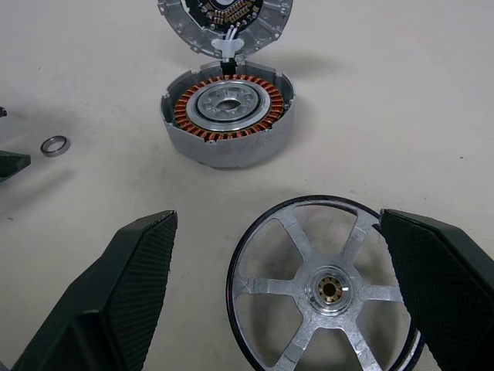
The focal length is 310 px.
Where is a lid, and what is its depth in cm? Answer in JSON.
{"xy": [224, 30], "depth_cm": 22.6}
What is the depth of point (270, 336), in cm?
14.1
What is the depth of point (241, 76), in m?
0.24
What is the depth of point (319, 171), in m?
0.20
